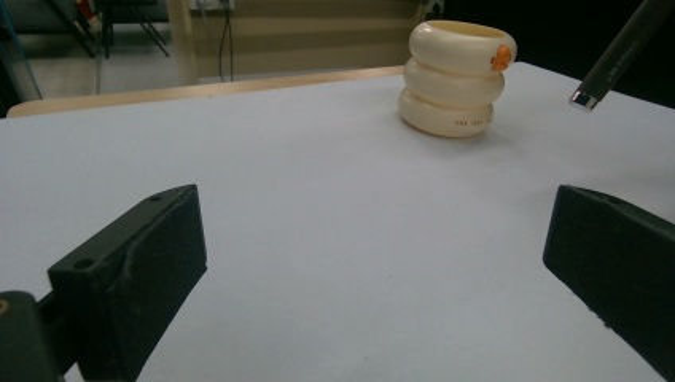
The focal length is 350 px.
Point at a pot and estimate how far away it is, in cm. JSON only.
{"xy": [457, 77], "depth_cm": 32.5}
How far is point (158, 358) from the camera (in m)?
0.150
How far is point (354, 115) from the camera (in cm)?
39.0
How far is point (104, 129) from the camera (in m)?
0.314
